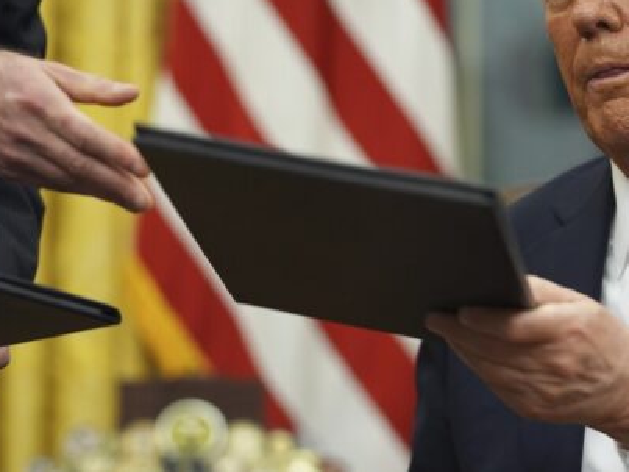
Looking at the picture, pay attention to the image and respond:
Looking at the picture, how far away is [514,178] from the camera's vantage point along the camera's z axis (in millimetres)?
5074

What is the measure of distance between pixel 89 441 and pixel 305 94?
1.21 metres

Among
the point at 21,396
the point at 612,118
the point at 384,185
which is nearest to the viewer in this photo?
the point at 384,185

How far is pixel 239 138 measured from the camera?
4871 mm

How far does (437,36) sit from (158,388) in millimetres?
1300

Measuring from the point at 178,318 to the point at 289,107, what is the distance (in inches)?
25.6

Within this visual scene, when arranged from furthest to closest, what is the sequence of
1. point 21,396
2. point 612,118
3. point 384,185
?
point 21,396 > point 612,118 > point 384,185

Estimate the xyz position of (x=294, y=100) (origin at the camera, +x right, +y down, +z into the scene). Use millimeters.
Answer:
(-55, -369, 4909)

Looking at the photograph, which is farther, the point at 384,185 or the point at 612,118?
the point at 612,118

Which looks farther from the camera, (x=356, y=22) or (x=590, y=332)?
(x=356, y=22)

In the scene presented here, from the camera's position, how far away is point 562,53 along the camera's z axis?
238cm

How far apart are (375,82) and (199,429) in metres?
1.32

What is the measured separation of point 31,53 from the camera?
8.27 ft

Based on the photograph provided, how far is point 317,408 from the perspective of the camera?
16.2ft

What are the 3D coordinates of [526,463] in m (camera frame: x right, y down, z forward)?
(0.27, 0.29, 2.27)

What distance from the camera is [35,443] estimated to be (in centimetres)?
465

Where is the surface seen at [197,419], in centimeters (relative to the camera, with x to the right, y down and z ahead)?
(-27, 42, 409)

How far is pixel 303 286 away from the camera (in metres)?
1.85

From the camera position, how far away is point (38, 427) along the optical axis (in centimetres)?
467

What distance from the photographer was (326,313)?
74.6 inches

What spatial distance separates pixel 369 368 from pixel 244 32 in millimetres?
982

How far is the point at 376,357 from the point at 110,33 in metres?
1.14

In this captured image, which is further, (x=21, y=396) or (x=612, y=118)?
(x=21, y=396)
